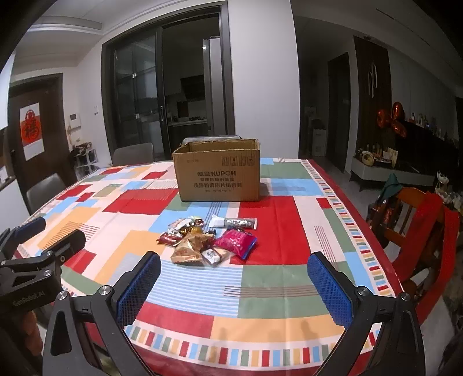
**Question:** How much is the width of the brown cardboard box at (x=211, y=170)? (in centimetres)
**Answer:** 23.0 centimetres.

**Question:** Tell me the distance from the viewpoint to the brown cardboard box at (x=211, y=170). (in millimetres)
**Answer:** 464 millimetres.

